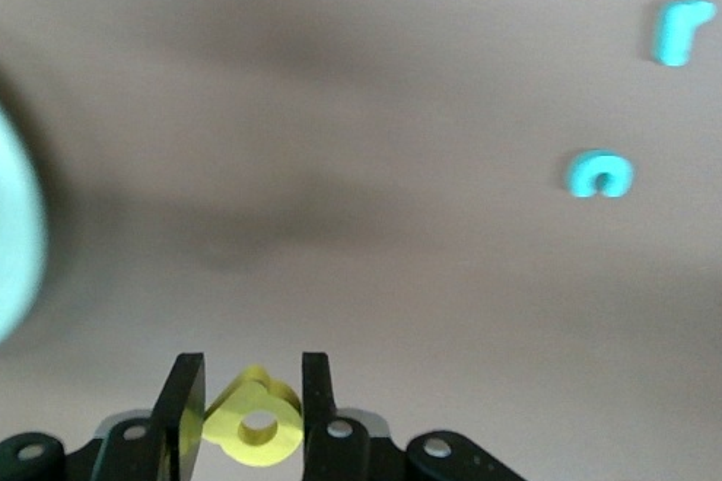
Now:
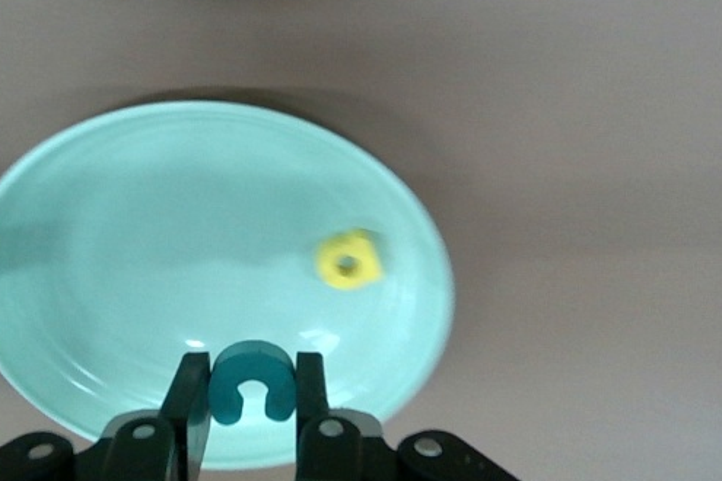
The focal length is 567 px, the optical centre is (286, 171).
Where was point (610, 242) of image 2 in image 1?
[223, 218]
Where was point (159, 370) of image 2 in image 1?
out of view
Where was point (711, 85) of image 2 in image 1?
[298, 78]
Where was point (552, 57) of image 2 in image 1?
[150, 18]
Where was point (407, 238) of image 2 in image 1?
[5, 162]
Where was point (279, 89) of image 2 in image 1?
out of view
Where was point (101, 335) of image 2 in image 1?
out of view
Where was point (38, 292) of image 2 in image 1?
out of view
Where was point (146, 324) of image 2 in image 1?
out of view
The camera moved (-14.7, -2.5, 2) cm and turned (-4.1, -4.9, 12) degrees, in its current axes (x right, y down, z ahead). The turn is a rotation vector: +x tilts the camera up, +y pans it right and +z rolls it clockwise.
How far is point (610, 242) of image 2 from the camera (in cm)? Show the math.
Same point in image 1: (223, 218)
Lens distortion: small
Corrected for the turn = (223, 218) rotated by (4.1, 4.9, -12) degrees = (278, 184)
Disparity in x = 278 - 610 = -332 px
Pixels from centre = 278 - 286 = -8 px
Depth = (focal length * move right - pixels from centre * move ahead) / disparity = (567 * (-14.7) - (-8) * 2) / (-332) = (-8334.9 - (-16)) / (-332) = -8318.9 / (-332) = 25.1 cm
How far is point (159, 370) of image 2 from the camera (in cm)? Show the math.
Same point in image 1: out of view, so can't triangulate
Estimated depth ~ 27.4 cm
